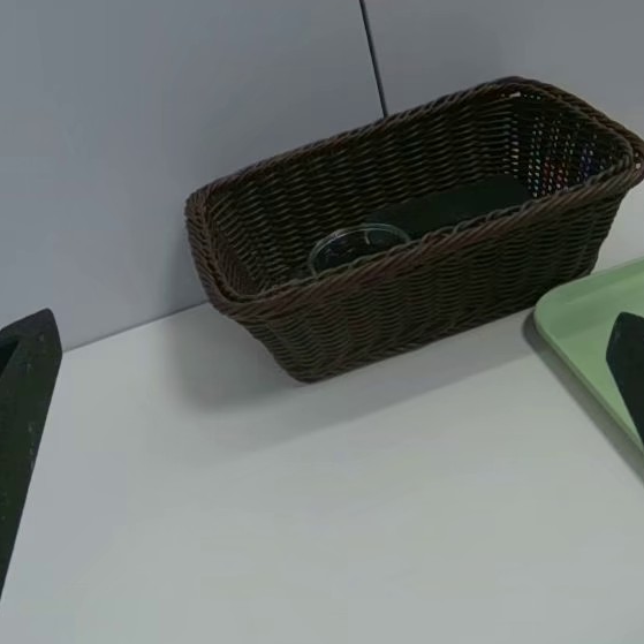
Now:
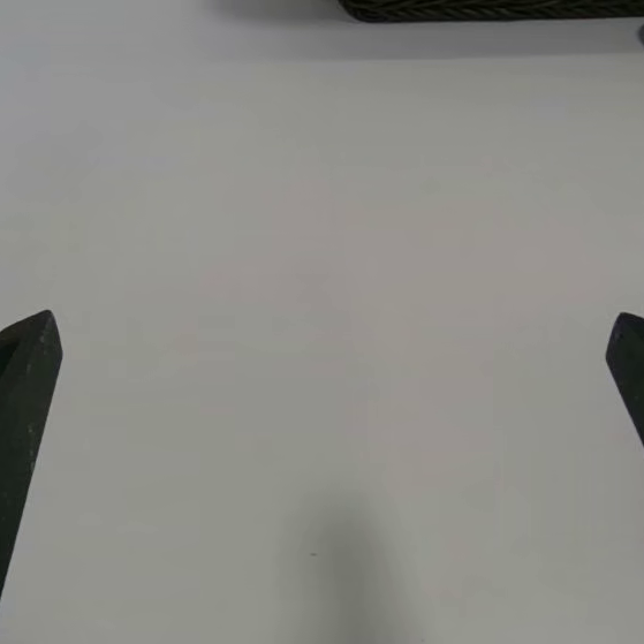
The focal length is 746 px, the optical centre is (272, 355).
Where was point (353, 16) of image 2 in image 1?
[299, 381]
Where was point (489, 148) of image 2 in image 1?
[438, 508]
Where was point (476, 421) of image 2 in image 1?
out of view
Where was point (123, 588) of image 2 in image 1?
out of view
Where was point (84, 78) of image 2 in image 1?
[103, 516]
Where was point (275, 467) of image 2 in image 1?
out of view
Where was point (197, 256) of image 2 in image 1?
out of view
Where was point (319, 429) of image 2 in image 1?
out of view
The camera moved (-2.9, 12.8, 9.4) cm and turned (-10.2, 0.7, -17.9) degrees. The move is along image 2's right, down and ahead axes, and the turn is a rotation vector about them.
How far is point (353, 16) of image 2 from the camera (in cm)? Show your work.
In image 1: (299, 381)
Lens distortion: small
Without the rotation = (299, 381) rotated by (10.2, -0.7, 17.9) degrees = (302, 255)
Shift in y = 255 - 16 = 239 px
Pixels from centre = 255 - 355 = -100 px
Depth = (focal length · move down - pixels from centre · move ahead) / shift = (746 · 12.8 - (-100) · 9.4) / 239 = (9548.8 - (-940)) / 239 = 10488.8 / 239 = 43.9 cm
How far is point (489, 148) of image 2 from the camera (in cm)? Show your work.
In image 1: (438, 508)
Lens distortion: small
Without the rotation = (438, 508) rotated by (10.2, -0.7, 17.9) degrees = (391, 416)
Shift in y = 416 - 148 = 268 px
Pixels from centre = 416 - 355 = 61 px
Depth = (focal length · move down - pixels from centre · move ahead) / shift = (746 · 12.8 - 61 · 9.4) / 268 = (9548.8 - 573.4) / 268 = 8975.4 / 268 = 33.5 cm
